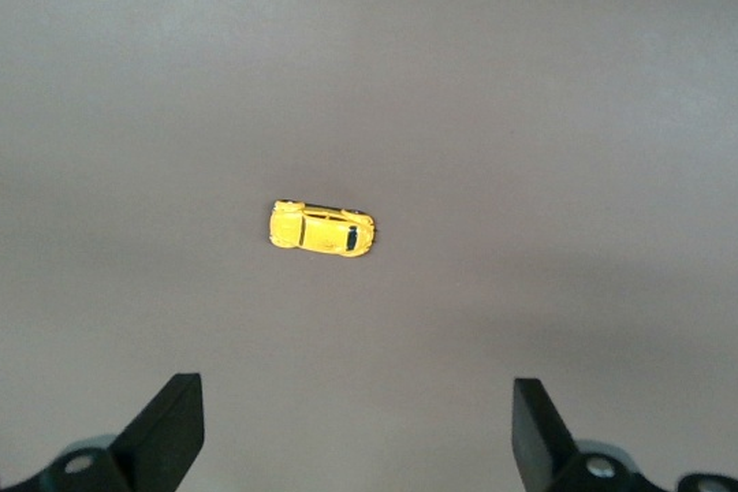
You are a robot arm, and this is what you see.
**Current distance from fingertips to the car at (321, 227)?
A) 70.8 centimetres B) 36.3 centimetres**
B

